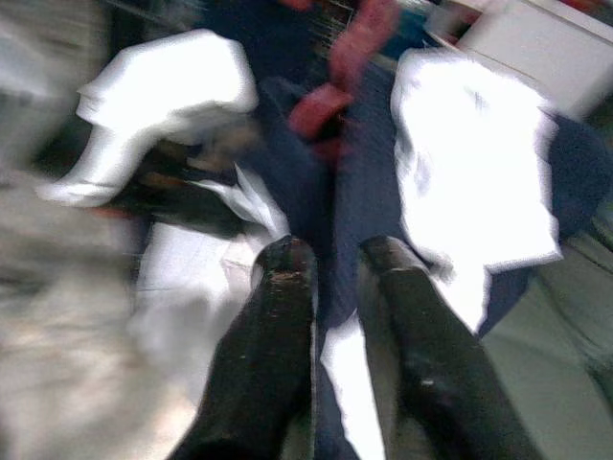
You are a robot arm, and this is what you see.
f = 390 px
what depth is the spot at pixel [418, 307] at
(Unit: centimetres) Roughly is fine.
approx. 7cm
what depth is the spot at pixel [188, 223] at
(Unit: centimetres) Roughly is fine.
approx. 22cm
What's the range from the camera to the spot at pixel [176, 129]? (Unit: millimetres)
approx. 172mm
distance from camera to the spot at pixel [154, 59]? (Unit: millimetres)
approx. 160mm
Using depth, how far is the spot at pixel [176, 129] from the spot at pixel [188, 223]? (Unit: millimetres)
approx. 60mm
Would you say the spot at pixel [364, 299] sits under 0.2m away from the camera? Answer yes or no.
yes
